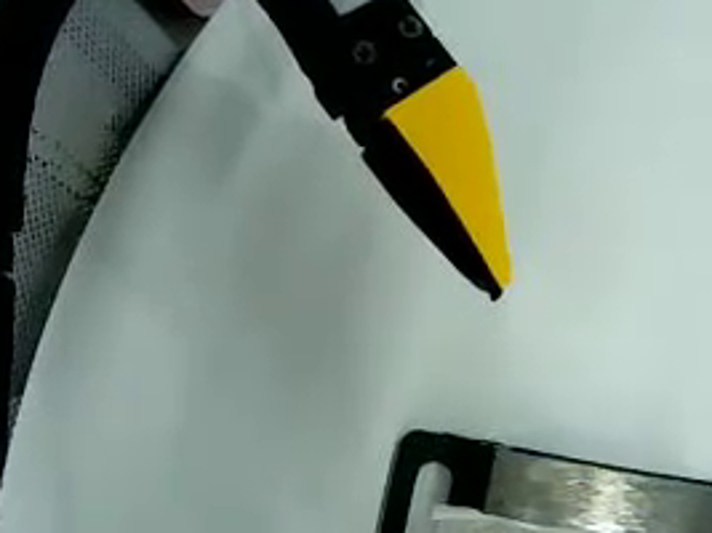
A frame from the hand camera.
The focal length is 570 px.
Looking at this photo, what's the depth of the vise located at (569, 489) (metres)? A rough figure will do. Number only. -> 0.14
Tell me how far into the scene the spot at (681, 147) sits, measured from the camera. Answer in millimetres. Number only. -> 220
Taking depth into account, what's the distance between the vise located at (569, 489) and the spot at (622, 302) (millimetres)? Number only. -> 90
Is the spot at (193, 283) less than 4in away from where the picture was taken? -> no
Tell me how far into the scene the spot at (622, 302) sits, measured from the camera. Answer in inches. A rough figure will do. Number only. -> 8
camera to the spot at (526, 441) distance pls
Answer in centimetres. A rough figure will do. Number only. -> 19
